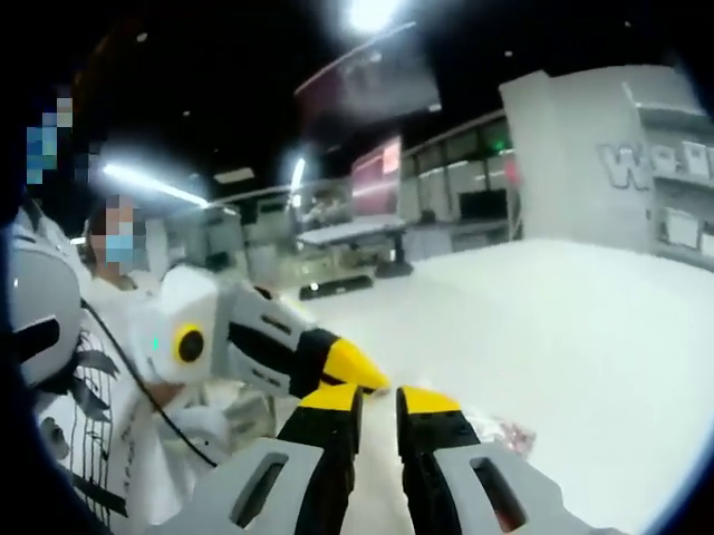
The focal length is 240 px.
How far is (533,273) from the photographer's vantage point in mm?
463

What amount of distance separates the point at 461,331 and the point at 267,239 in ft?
14.02

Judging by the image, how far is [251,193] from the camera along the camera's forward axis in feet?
12.25

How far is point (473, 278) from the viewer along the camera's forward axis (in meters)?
0.50

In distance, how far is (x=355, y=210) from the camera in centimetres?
88.3

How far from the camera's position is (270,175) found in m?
3.78

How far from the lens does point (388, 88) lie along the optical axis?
51.5 cm

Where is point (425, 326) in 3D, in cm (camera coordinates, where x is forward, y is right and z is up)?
(31.8, 7.2, -6.8)

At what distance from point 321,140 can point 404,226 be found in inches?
18.49

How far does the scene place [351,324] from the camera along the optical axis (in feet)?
1.15

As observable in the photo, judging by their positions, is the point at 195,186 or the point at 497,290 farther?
the point at 195,186

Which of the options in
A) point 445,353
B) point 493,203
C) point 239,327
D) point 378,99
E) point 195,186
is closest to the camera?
point 239,327

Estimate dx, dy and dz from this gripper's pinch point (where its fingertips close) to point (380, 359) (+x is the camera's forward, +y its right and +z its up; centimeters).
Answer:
(12.6, -0.3, -3.7)

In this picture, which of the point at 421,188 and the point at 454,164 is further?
the point at 421,188

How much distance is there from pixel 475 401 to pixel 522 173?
2.87 meters

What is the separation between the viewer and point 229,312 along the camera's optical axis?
133 millimetres

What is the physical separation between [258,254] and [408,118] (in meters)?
3.79

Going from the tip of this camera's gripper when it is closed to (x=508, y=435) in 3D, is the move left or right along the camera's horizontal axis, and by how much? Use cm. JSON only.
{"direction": "right", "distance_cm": 8.6}

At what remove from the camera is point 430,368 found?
0.23 m

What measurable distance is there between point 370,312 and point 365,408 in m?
0.22

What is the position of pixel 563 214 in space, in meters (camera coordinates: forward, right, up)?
(1.859, 2.036, 0.667)

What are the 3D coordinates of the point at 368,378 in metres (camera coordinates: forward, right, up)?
(0.143, -0.003, -0.065)

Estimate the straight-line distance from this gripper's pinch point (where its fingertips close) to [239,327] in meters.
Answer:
0.10

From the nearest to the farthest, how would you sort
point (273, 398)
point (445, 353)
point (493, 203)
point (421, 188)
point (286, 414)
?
point (286, 414) → point (273, 398) → point (445, 353) → point (493, 203) → point (421, 188)

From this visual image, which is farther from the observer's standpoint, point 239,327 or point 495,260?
point 495,260

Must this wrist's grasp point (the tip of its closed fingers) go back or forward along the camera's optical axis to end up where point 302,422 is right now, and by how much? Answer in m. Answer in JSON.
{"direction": "back", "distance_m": 0.062}

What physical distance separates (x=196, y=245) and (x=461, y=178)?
487.4 centimetres
